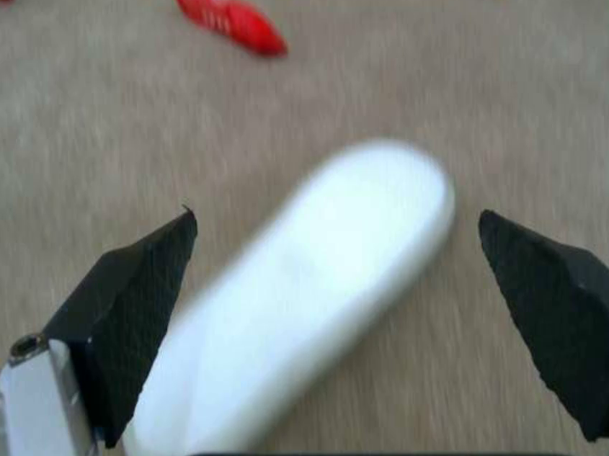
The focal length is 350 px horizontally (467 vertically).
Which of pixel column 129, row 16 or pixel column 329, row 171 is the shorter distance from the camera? Pixel column 329, row 171
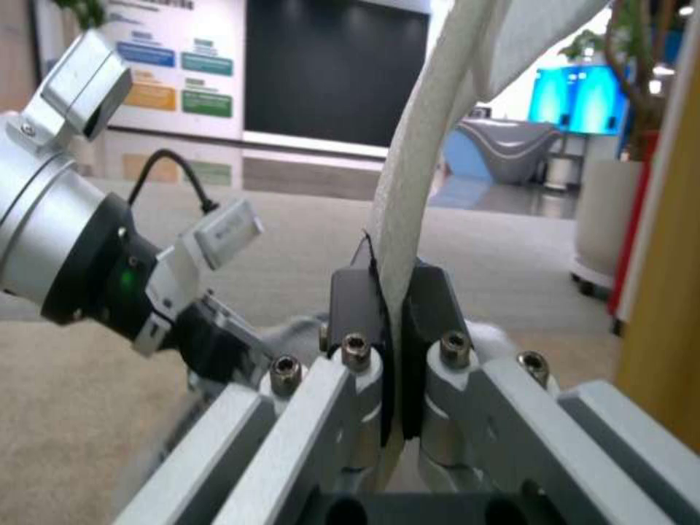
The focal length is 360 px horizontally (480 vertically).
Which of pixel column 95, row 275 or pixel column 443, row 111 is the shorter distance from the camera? Pixel column 443, row 111
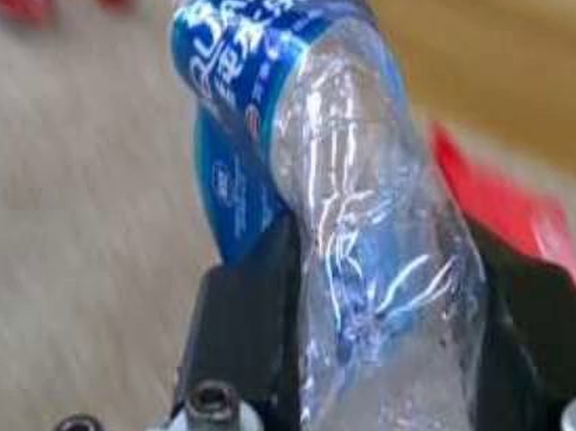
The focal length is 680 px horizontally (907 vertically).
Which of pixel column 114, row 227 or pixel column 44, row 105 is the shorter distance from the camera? Pixel column 114, row 227
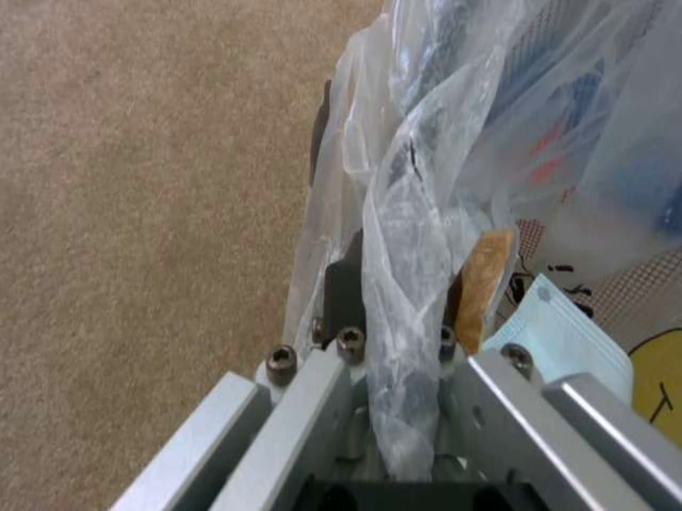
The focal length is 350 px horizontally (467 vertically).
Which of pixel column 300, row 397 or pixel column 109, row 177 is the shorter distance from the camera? Pixel column 300, row 397
